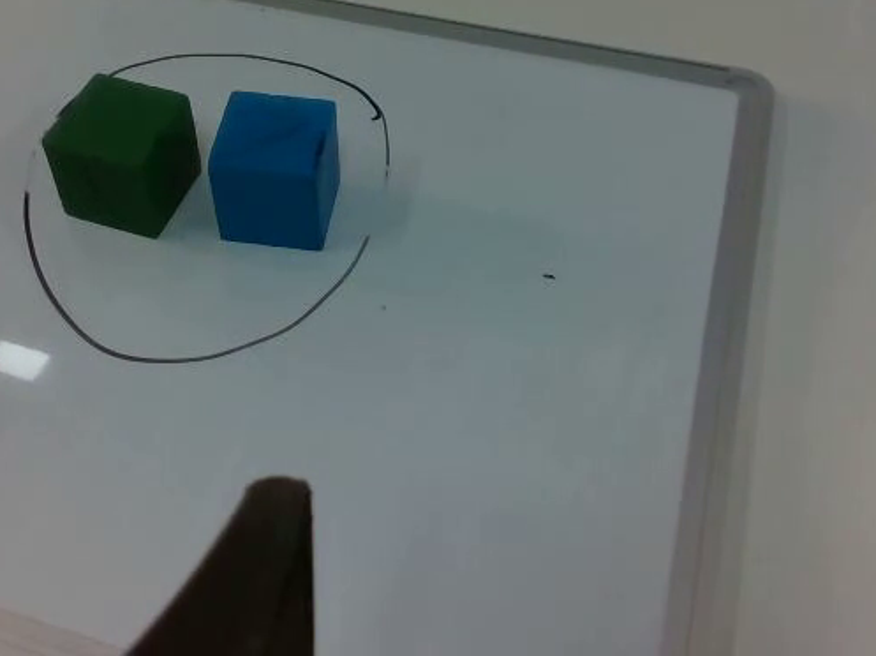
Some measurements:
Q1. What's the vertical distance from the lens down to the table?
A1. Approx. 36.8 centimetres

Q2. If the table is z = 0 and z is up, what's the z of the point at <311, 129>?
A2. Approx. 5.4 centimetres

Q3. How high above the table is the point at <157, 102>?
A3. Approx. 5.2 centimetres

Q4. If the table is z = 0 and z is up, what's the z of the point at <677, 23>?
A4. Approx. 0.0 centimetres

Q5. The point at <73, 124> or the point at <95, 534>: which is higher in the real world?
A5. The point at <73, 124>

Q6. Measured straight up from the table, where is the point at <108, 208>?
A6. Approx. 1.7 centimetres

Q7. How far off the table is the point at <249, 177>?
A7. Approx. 4.7 centimetres

